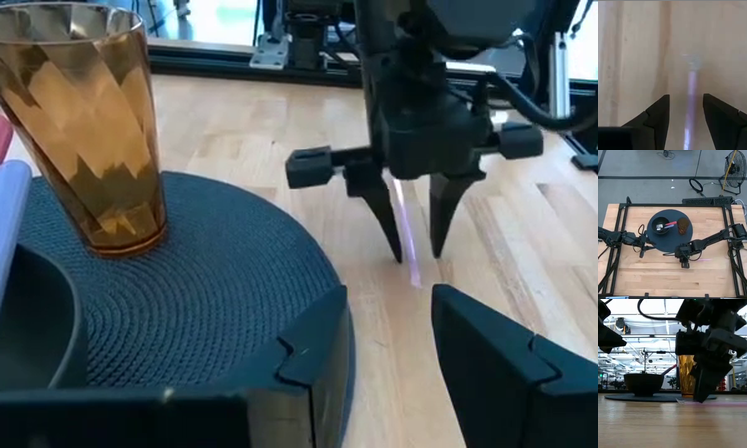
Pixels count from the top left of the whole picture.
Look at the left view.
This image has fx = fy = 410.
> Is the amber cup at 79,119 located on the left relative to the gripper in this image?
yes
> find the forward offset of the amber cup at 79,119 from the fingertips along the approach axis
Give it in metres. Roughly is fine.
0.14
